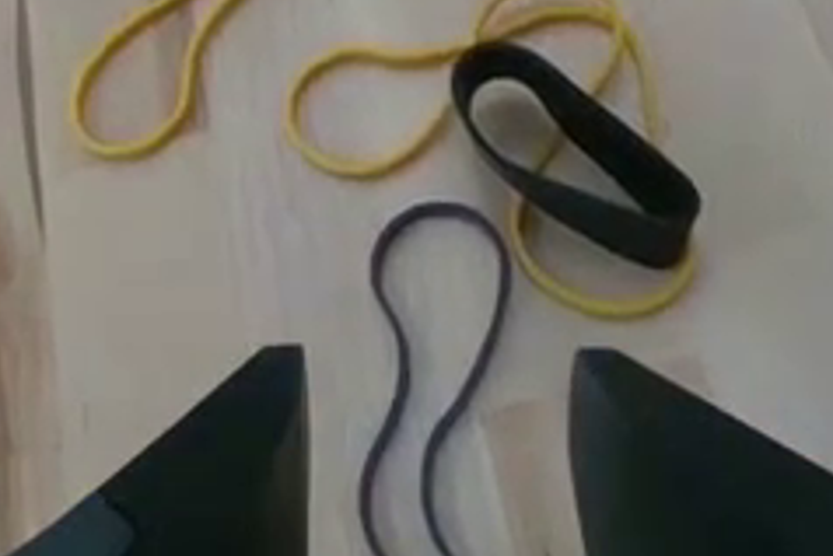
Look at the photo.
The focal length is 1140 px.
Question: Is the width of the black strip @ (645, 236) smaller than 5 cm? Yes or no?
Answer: Yes.

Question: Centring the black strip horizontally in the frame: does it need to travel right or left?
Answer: Left.

